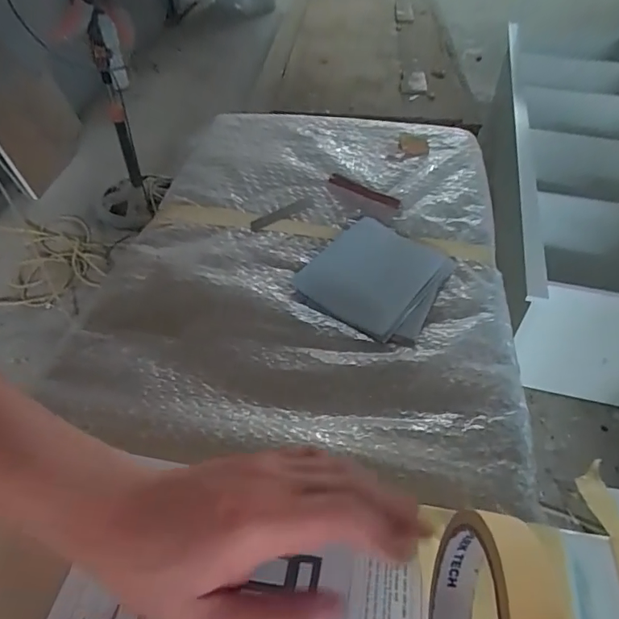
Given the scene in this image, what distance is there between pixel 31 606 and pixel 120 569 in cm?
13.3

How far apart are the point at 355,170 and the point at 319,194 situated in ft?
0.245

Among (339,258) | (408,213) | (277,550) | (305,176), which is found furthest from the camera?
(305,176)

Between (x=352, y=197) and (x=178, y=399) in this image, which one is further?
(x=352, y=197)

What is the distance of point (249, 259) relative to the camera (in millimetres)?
507

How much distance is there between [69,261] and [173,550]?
184.1cm

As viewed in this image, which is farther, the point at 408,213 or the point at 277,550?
the point at 408,213

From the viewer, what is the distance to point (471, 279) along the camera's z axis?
500 mm

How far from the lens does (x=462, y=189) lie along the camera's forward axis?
0.616 m

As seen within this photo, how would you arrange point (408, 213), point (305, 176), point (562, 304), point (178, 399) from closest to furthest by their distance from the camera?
point (178, 399)
point (408, 213)
point (305, 176)
point (562, 304)

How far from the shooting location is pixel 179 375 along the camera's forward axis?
406 millimetres

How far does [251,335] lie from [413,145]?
427mm

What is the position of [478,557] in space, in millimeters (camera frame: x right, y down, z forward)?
(85, 125, 229)

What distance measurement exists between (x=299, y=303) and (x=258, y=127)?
401 millimetres

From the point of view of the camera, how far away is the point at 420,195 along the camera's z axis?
60.5 cm

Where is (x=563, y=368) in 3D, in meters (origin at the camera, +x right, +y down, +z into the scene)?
(0.722, 0.168, 1.297)

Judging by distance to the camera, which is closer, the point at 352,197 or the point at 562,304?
the point at 352,197

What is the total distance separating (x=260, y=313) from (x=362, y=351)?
0.107 m

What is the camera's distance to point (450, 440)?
361 mm

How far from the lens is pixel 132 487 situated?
238mm

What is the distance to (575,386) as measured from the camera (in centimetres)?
133.0

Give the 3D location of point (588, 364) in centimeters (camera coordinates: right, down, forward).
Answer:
(77.7, 15.3, 126.8)

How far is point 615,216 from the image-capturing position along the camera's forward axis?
1511mm
